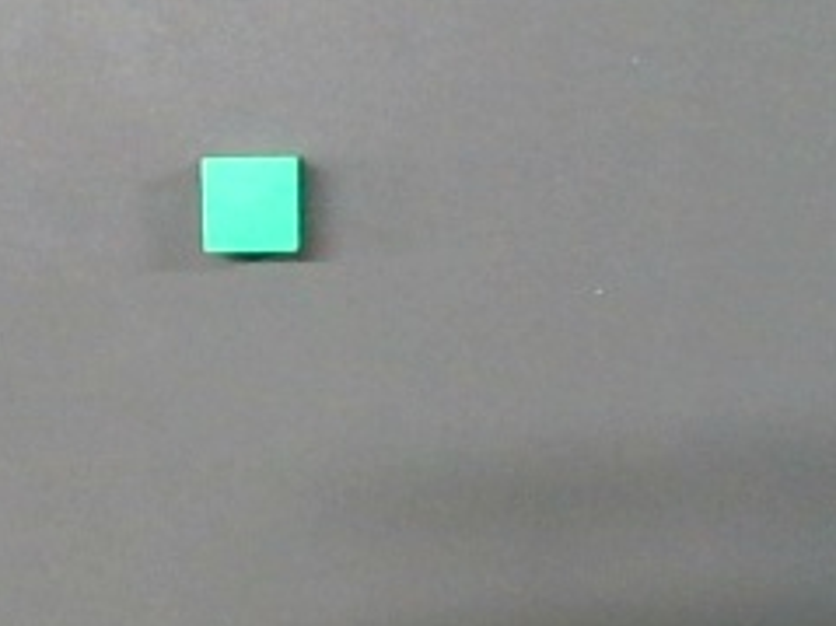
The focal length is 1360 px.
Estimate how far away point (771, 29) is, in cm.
51.4
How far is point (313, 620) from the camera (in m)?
0.565
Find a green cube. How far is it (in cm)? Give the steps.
Position in the image: (246, 190)
Endpoints: (201, 204), (299, 204)
Size in pixels = 299 − 201 = 98 px
Physical size ≈ 3.7 cm
Distance = focal length × physical size / size in pixels = 1360 × 3.7 / 98 = 51.3 cm
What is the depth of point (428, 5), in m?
0.517
